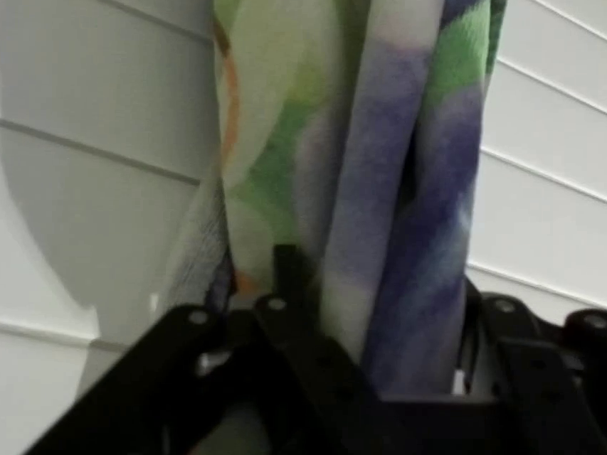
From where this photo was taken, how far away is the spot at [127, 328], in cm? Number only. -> 19.1
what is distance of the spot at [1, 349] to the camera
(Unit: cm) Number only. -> 17.0
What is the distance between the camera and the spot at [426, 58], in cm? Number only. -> 13.5
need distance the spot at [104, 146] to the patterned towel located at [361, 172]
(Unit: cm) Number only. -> 12.1
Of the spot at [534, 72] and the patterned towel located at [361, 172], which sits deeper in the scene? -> spot at [534, 72]
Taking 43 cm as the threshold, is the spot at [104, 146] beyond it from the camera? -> No.
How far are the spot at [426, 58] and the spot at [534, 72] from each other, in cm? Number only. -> 26.5
